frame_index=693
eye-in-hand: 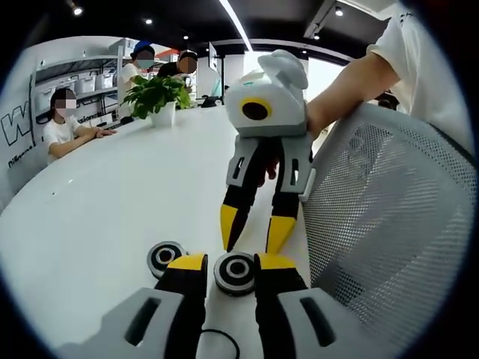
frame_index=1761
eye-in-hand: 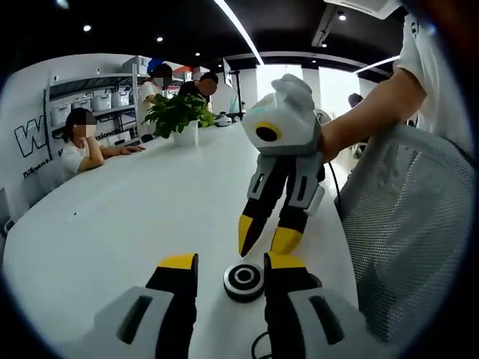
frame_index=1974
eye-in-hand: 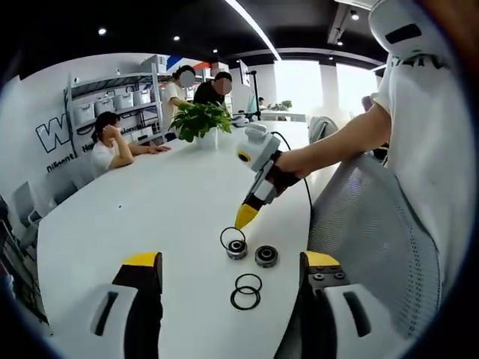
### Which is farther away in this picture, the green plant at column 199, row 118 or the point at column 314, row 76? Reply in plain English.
Checking the green plant at column 199, row 118 against the point at column 314, row 76, the farther from the camera turns out to be the point at column 314, row 76.

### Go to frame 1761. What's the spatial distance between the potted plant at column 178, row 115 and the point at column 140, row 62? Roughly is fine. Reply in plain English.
The Euclidean distance from the potted plant at column 178, row 115 to the point at column 140, row 62 measures 95 inches.

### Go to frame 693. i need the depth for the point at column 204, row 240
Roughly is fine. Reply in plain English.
The camera sees the point at column 204, row 240 at a depth of 7 inches.

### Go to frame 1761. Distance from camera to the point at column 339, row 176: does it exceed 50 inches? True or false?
true

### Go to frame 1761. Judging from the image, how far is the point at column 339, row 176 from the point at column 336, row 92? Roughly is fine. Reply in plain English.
From the point at column 339, row 176 to the point at column 336, row 92 it is 167 inches.

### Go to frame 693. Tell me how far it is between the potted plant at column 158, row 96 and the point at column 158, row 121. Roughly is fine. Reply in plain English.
The actual distance between the potted plant at column 158, row 96 and the point at column 158, row 121 is close to 5 inches.

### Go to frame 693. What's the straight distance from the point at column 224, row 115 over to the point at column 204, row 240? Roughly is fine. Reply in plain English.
The vector from the point at column 224, row 115 to the point at column 204, row 240 has a length of 38 inches.

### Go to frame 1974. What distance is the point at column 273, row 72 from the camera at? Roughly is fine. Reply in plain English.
Judging by eye, the point at column 273, row 72 is 181 inches from the camera.

